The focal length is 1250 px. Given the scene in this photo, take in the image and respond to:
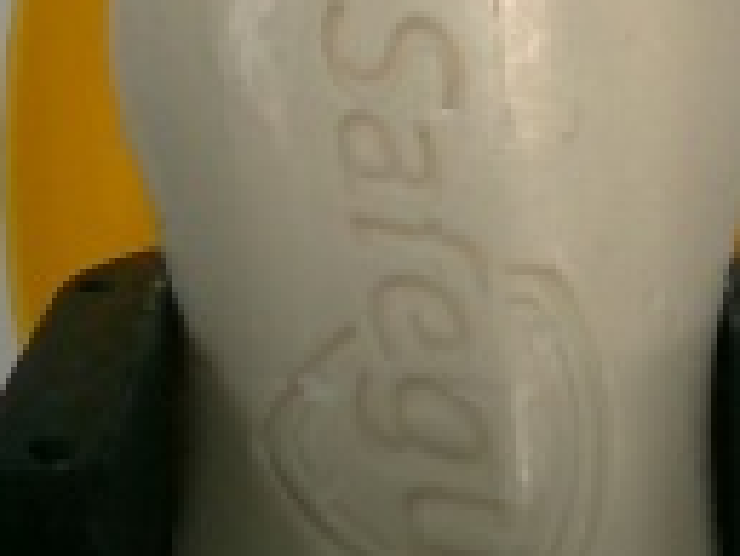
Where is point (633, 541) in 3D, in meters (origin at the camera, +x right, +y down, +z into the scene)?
(0.016, 0.016, 0.078)

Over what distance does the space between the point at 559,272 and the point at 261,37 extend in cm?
2.3

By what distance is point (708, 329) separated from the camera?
3.37 inches

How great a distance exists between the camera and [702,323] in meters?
0.085

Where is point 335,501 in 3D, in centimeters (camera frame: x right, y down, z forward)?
(-0.2, 1.4, 7.6)

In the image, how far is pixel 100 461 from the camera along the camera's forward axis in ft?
0.227

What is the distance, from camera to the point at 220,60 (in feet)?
0.246

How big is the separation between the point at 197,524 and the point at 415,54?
0.034 metres

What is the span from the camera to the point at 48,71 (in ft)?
0.444

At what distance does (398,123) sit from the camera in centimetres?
7.4

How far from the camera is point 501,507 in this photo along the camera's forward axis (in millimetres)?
75

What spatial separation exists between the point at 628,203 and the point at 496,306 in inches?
0.44

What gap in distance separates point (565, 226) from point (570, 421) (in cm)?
1.2

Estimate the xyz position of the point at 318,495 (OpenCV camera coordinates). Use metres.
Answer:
(-0.003, 0.013, 0.077)

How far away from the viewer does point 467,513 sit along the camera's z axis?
75 millimetres

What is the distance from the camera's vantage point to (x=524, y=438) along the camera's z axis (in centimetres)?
7.6

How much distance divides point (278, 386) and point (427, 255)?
0.012m
